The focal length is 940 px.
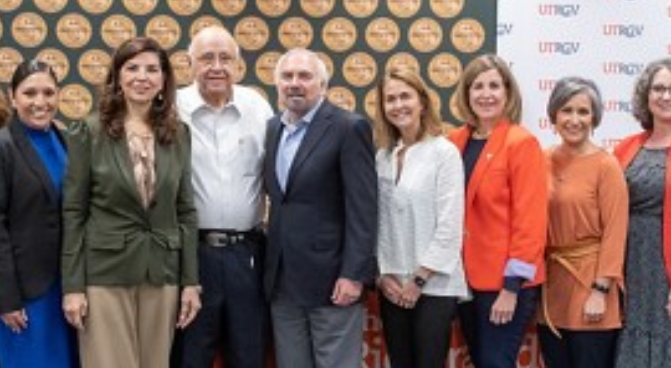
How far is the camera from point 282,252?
10.2 feet

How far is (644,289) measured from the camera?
3275 mm

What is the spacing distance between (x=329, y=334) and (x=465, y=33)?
2.88 m

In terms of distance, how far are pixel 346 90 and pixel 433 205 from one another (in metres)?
2.50

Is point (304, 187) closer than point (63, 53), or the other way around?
point (304, 187)

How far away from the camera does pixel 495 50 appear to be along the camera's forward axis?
567cm

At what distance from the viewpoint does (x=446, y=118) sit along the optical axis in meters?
5.85

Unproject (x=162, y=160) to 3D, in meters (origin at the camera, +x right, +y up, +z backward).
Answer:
(-0.55, 0.07, -2.97)

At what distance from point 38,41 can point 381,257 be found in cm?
297

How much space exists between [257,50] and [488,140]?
98.7 inches

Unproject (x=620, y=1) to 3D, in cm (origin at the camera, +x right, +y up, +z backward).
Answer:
(170, 109, -579)

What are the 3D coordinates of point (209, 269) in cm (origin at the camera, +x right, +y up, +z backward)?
(-42, -29, -315)

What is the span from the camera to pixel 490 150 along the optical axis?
3.20 metres

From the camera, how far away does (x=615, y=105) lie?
5.80 metres

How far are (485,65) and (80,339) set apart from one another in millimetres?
1618

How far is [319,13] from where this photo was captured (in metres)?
5.51

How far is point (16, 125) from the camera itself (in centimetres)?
297

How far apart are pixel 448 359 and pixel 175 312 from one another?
42.3 inches

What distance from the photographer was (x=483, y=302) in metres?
3.24

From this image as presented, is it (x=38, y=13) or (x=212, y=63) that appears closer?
(x=212, y=63)

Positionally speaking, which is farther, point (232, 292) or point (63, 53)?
point (63, 53)
